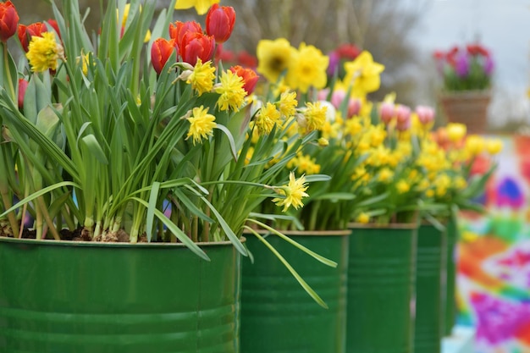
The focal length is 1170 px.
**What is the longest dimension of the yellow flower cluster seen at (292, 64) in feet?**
about 0.6 feet

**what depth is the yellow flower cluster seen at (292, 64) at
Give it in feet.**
about 9.2 feet

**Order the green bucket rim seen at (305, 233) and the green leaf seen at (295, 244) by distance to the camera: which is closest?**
the green leaf

